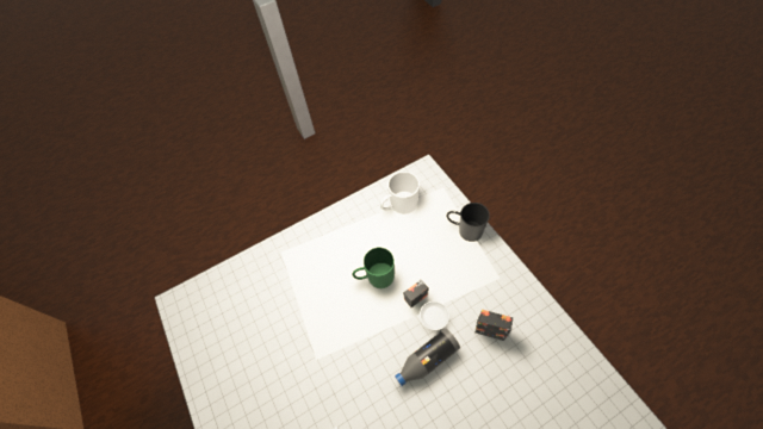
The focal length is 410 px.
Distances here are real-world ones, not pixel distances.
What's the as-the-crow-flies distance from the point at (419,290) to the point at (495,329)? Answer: 8 inches.
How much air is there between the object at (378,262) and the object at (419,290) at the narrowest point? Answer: 2 inches.
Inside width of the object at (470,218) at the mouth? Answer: 3 inches.
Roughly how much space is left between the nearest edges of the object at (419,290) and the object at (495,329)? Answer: 6 inches.
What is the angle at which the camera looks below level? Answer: 59 deg.
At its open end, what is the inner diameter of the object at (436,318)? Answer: 3 inches.
